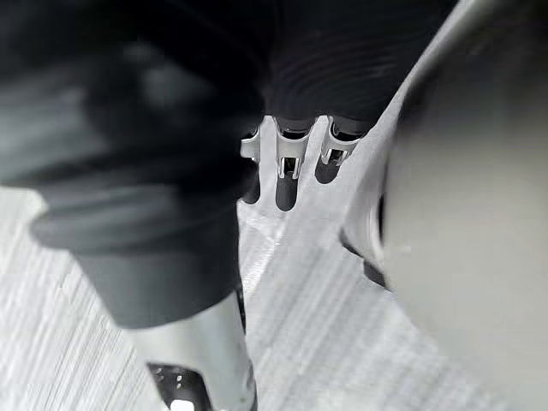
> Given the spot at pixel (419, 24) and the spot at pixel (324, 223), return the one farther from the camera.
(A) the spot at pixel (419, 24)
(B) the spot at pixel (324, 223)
B
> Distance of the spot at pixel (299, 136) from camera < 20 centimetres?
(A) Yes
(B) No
A
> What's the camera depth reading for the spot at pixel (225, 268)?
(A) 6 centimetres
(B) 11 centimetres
A
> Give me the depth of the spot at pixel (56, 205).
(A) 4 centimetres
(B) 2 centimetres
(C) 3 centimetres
A
